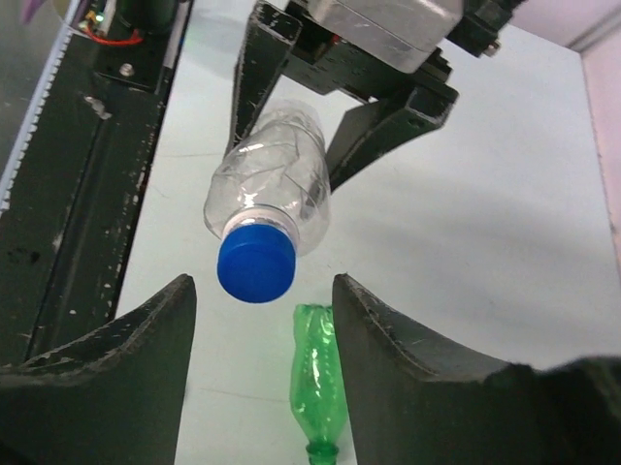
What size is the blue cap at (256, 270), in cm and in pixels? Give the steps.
True size ≈ 3.0 cm
Edge pixels: (256, 223), (256, 302)
Size in the image = 302 - 223 = 79 px
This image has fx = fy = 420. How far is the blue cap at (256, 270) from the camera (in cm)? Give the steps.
Distance from the camera = focal length · true size / size in the image = 420 · 3.0 / 79 = 15.9 cm
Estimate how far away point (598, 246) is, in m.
0.643
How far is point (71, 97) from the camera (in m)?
0.449
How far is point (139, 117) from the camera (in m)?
0.470
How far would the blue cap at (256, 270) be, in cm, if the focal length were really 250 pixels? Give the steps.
Distance from the camera = focal length · true size / size in the image = 250 · 3.0 / 79 = 9.5 cm
